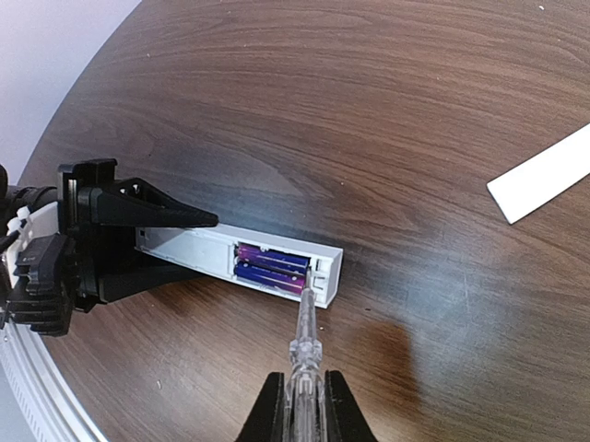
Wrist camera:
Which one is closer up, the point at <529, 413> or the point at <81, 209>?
The point at <529, 413>.
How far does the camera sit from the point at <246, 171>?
~23.7 cm.
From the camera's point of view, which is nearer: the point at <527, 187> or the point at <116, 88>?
The point at <527, 187>.
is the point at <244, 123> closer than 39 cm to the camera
Yes.
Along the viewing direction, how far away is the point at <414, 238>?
~17.7 cm.
